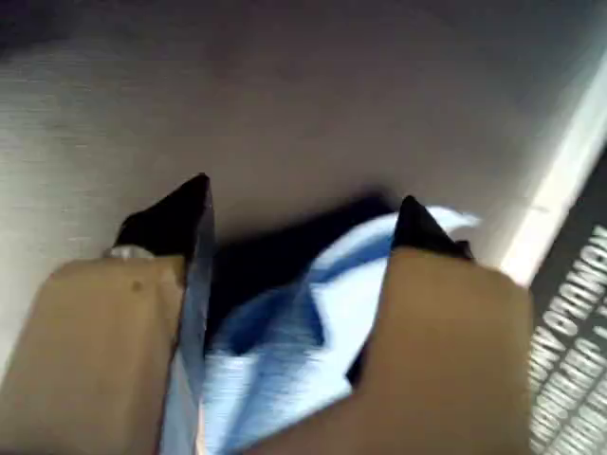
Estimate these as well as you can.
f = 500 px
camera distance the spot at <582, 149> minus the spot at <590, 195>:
-7.6 centimeters
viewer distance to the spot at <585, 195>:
52.1 centimeters
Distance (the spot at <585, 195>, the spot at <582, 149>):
10.0 centimeters
